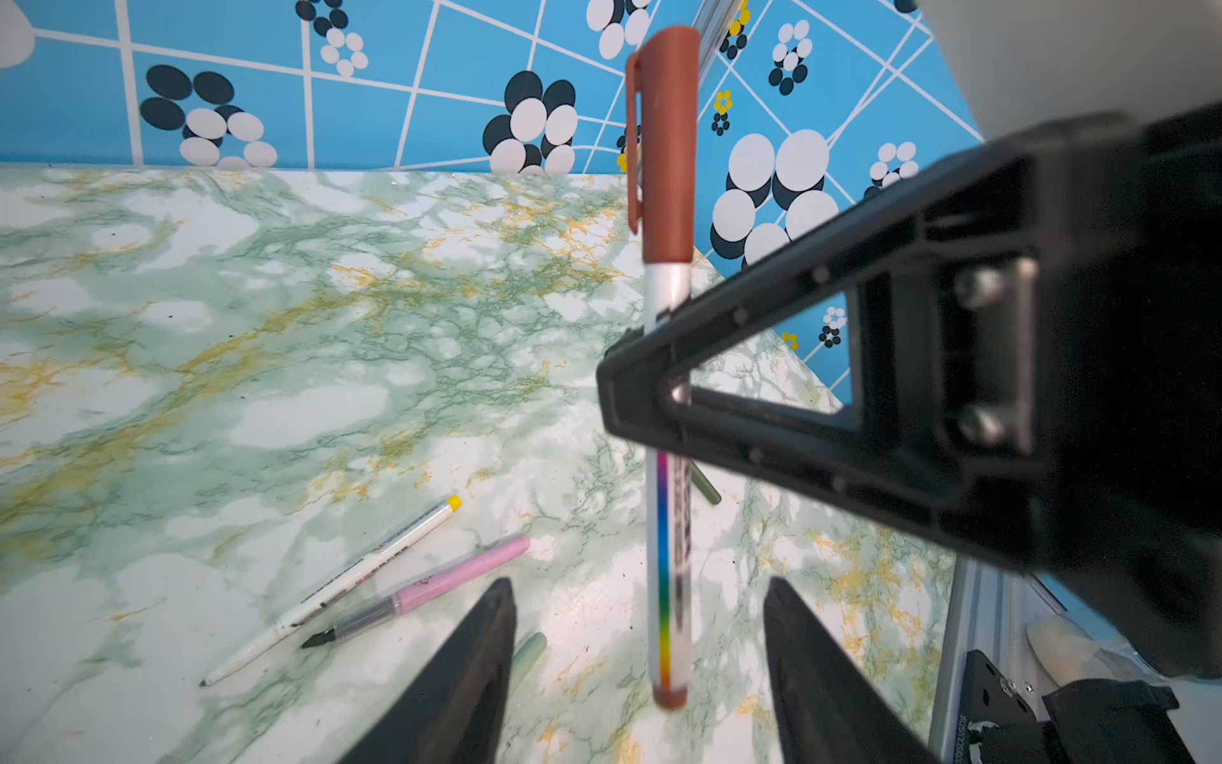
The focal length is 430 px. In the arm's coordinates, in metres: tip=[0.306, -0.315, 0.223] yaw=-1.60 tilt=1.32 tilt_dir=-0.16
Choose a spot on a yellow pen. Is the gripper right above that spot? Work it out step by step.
Yellow pen: at (369, 563)
Where the gripper would land: (450, 743)
Offset right in the image ≈ -0.067 m
Offset up in the image ≈ 0.068 m
Image right, in the arm's axes = (cos(yaw), sin(yaw)) = (cos(-1.60), sin(-1.60)) = (-0.029, -1.000)
Image up, in the arm's axes = (-sin(yaw), cos(yaw)) = (1.000, -0.029)
Move = offset right × image right + offset up × image up = -0.067 × (-0.029, -1.000) + 0.068 × (1.000, -0.029) = (0.070, 0.065) m
Goal = tip + move = (0.306, -0.315) + (0.070, 0.065) = (0.376, -0.250) m
Distance to move = √(0.070² + 0.065²) = 0.096 m
Lined up (within 0.02 m)? 0.096 ≥ 0.02, so no
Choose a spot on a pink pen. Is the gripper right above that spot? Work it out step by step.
Pink pen: at (450, 576)
Where the gripper would land: (450, 743)
Offset right in the image ≈ -0.022 m
Offset up in the image ≈ 0.069 m
Image right, in the arm's axes = (cos(yaw), sin(yaw)) = (cos(-1.60), sin(-1.60)) = (-0.029, -1.000)
Image up, in the arm's axes = (-sin(yaw), cos(yaw)) = (1.000, -0.029)
Move = offset right × image right + offset up × image up = -0.022 × (-0.029, -1.000) + 0.069 × (1.000, -0.029) = (0.070, 0.020) m
Goal = tip + move = (0.306, -0.315) + (0.070, 0.020) = (0.376, -0.295) m
Distance to move = √(0.070² + 0.020²) = 0.073 m
Lined up (within 0.02 m)? 0.073 ≥ 0.02, so no
